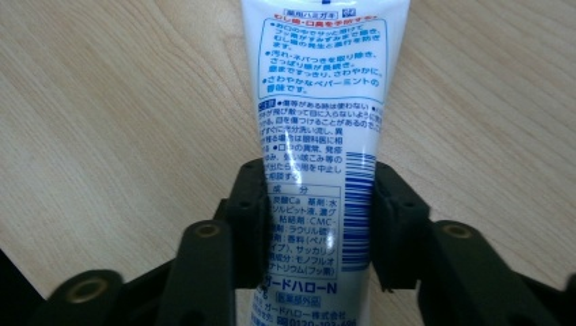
[INFO] distance from camera to the white toothpaste tube near (319, 82): 0.083 m
[INFO] real distance the white toothpaste tube near (319, 82) to the point at (338, 313): 0.063 m
[INFO] line length the point at (98, 139) to the point at (199, 25): 0.065 m
[INFO] depth at the point at (50, 273): 0.124 m
